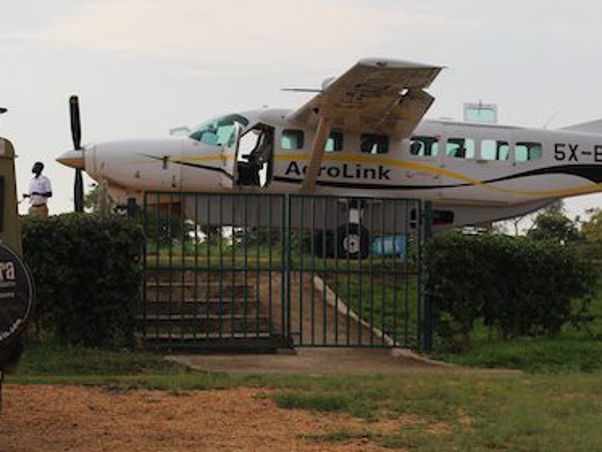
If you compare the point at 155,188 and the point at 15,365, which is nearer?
the point at 15,365

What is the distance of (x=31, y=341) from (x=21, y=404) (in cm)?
511

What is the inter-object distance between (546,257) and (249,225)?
417 cm

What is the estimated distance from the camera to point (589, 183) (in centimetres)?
3089

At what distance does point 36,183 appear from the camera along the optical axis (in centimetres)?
2617

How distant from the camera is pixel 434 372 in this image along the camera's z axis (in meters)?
17.8

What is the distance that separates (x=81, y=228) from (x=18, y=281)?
344 inches

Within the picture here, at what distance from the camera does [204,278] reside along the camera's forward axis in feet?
71.9

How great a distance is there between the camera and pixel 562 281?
2063 centimetres

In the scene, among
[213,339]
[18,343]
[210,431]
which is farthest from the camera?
[213,339]

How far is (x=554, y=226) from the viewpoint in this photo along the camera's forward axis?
4856cm

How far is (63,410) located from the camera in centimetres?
1326

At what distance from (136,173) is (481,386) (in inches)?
515

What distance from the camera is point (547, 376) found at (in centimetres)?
1667

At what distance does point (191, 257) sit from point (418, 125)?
8.56 metres

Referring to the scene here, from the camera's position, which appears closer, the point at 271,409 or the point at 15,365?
the point at 15,365

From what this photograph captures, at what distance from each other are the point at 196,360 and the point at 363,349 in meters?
2.84

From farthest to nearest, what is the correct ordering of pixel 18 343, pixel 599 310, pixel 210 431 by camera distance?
pixel 599 310 > pixel 210 431 > pixel 18 343

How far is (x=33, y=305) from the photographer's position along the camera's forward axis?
10208 millimetres

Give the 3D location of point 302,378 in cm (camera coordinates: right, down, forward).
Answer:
(2, 162, 1607)

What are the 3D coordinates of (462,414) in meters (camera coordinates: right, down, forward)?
(1.41, 1.64, 13.27)

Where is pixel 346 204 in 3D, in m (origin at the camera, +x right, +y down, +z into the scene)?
(0.67, -0.32, 22.57)

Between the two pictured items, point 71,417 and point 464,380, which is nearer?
point 71,417
